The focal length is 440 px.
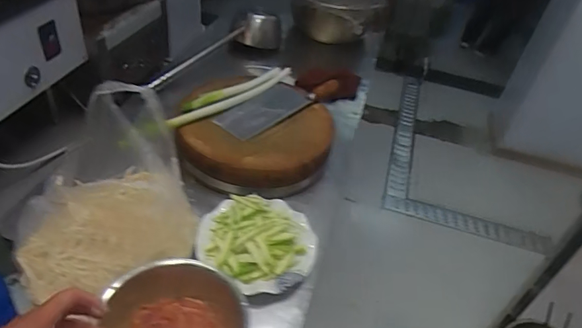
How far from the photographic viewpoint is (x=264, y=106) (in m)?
1.07

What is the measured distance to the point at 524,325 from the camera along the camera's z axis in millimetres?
1432

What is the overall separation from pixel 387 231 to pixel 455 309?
0.46 meters

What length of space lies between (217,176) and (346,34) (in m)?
0.87

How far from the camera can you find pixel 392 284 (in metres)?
1.70

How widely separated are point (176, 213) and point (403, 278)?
1.23 m

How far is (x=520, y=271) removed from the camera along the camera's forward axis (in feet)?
5.84

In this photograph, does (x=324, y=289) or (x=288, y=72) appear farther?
(x=324, y=289)

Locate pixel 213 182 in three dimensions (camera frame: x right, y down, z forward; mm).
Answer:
(-165, 39, 940)

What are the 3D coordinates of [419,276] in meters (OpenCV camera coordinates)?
(0.522, 0.458, 1.777)

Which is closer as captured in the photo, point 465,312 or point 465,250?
point 465,312

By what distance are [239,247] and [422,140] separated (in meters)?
2.17

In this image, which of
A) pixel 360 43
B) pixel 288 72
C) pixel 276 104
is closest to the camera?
pixel 276 104

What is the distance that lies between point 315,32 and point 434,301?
1.14 meters

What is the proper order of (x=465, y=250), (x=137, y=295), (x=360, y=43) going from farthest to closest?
(x=465, y=250) > (x=360, y=43) > (x=137, y=295)

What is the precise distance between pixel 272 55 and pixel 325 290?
833 mm

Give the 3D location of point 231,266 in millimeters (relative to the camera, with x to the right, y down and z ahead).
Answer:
(-104, 180, 770)

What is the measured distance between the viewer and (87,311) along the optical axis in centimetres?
50.1

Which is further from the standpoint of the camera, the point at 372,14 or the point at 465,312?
the point at 465,312

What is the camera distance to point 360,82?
4.457 ft

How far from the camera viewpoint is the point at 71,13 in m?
1.87

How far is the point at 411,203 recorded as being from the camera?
219.0cm

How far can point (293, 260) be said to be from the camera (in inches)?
32.21
